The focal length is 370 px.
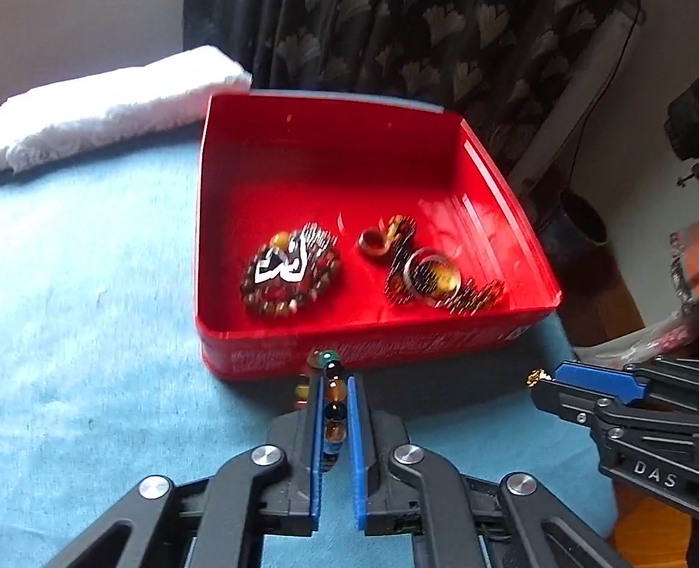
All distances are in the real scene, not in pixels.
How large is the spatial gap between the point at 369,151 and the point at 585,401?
1.018ft

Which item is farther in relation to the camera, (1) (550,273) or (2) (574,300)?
(2) (574,300)

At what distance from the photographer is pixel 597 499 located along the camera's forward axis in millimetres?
226

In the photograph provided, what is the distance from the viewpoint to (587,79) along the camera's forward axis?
0.767 meters

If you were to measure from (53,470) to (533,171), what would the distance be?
4.448 feet

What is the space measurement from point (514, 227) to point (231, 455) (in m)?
0.279

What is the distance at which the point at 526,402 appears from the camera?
10.38 inches

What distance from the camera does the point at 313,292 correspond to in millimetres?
258

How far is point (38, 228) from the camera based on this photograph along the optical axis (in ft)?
0.755

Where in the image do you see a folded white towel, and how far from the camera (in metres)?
[97,118], 0.268 metres

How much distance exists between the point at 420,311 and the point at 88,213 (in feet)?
0.963

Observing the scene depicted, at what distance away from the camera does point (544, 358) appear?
0.957 feet

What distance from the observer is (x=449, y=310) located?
28.8cm

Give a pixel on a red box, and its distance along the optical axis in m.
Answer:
[371, 347], 0.211 m

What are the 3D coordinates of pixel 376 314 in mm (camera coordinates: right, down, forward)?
(21, 23, 273)

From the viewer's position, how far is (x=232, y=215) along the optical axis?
288mm

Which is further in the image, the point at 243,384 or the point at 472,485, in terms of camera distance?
the point at 243,384

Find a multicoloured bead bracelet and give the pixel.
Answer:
(334, 403)

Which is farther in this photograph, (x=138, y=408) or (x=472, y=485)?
(x=138, y=408)

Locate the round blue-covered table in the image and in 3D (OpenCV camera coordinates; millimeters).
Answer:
[68, 332], at (-197, 33, 199)

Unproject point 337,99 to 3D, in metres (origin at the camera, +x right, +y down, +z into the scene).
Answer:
(-0.010, -0.171, 0.306)
